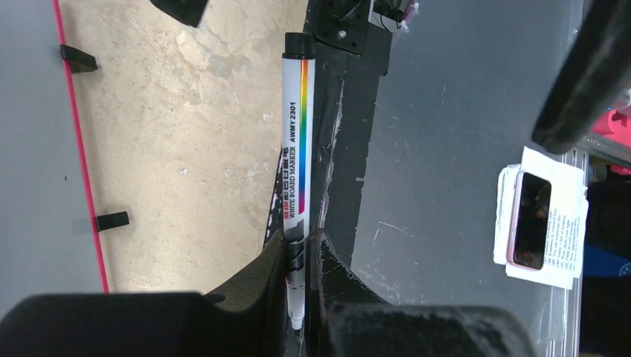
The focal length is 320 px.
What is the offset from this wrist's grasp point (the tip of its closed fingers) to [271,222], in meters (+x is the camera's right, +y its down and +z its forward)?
(-0.048, 0.022, 0.215)

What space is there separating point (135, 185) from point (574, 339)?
29.11 inches

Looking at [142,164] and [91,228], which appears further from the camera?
[142,164]

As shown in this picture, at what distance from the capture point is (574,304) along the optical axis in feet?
1.86

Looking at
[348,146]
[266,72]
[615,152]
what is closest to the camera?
[266,72]

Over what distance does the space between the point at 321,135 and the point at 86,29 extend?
0.26 metres

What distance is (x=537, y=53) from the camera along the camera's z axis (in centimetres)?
56.8

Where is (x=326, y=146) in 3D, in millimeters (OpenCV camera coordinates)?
(7, -42, 391)

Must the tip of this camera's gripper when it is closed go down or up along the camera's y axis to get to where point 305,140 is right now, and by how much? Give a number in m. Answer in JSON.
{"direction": "up", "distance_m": 0.038}

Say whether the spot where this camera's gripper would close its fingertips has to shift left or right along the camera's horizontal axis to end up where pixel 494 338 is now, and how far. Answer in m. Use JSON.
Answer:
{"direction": "right", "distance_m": 0.025}

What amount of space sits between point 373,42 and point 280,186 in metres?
0.23

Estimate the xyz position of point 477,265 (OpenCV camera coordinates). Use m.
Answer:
(0.236, 0.126, 0.478)

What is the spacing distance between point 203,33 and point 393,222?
32.1cm

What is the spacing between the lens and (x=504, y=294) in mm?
499

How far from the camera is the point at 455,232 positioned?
0.47 m

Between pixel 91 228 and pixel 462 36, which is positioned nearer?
pixel 91 228

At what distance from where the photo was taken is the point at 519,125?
0.54m

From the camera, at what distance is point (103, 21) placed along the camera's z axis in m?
0.31

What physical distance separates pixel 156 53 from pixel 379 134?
0.28 meters

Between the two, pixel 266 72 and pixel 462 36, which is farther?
pixel 462 36

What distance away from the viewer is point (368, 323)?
0.03 metres

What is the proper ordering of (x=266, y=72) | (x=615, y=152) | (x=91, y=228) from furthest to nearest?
(x=615, y=152) → (x=266, y=72) → (x=91, y=228)

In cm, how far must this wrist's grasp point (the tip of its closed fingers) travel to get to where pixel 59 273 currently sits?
20.9

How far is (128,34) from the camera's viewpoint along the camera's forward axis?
318 mm

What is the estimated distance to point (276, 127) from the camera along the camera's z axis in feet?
1.23

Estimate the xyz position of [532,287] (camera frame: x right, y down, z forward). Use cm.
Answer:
(35.2, 17.6, 52.5)

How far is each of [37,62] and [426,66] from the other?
43.9 cm
